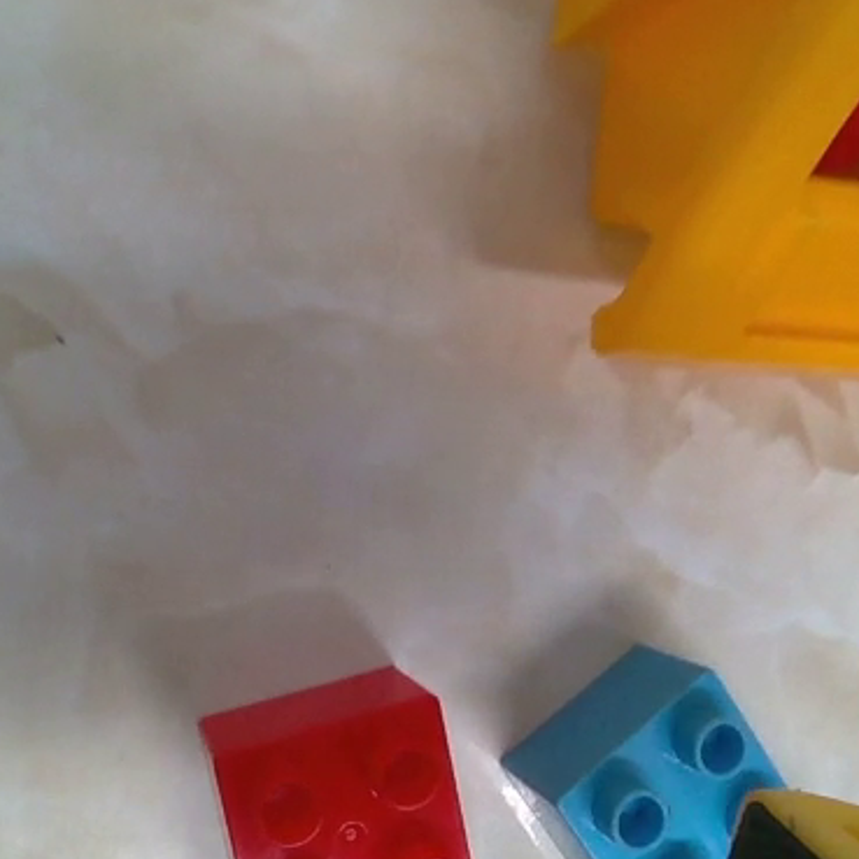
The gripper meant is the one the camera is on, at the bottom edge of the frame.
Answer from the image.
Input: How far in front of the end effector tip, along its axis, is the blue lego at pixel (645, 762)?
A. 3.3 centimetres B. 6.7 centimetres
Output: A
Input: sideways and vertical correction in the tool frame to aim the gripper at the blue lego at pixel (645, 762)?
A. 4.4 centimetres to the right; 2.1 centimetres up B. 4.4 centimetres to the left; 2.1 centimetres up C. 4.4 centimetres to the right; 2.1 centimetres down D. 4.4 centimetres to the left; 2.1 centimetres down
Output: C
